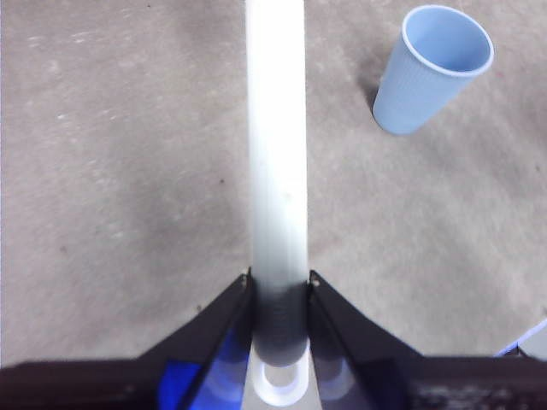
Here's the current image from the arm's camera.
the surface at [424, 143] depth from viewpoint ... 42.2 centimeters
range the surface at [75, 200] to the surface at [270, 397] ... 29.1 centimeters
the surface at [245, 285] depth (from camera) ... 11.7 centimeters
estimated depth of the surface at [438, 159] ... 41.6 centimeters
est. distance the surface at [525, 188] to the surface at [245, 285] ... 40.5 centimeters
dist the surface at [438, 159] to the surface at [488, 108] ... 10.8 centimeters
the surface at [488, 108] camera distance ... 45.8 centimeters
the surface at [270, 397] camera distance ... 12.4 centimeters
